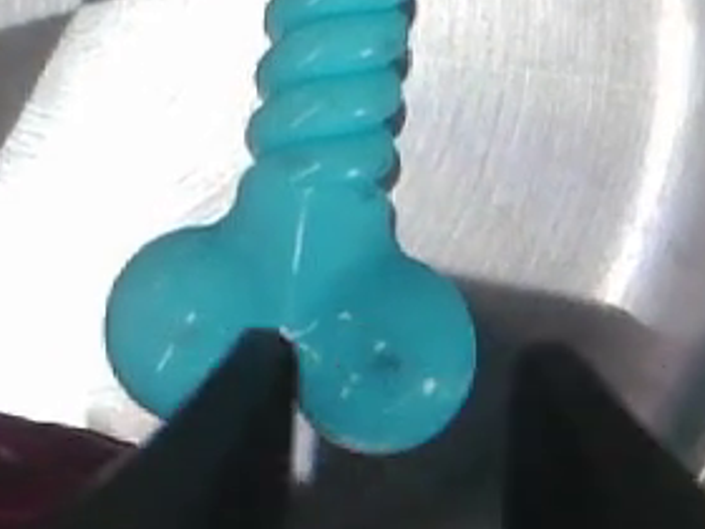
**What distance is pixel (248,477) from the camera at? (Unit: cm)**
9.4 centimeters

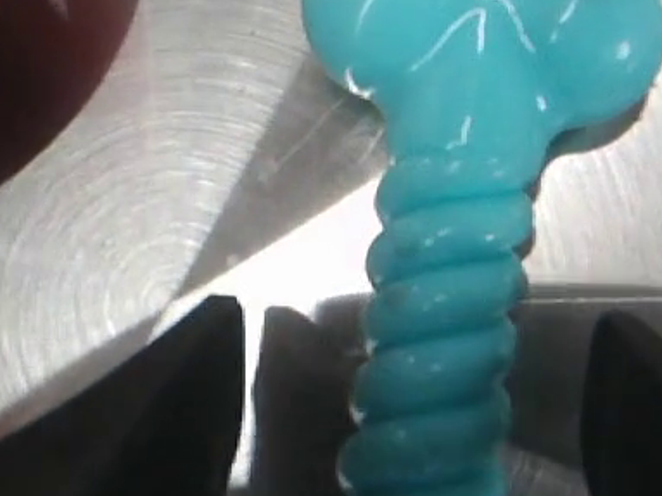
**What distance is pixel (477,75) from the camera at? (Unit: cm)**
12.4 centimeters

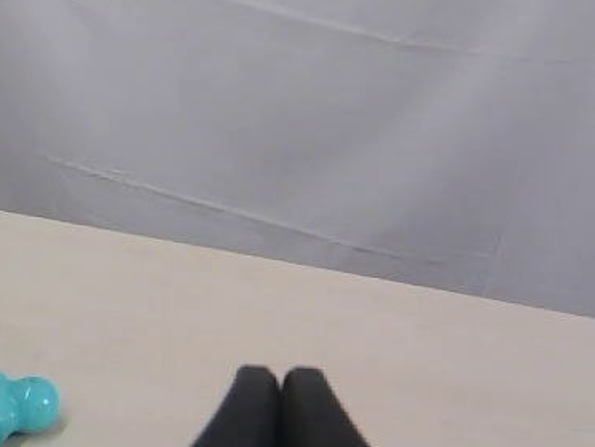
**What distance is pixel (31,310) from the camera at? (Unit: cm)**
58.1 centimeters

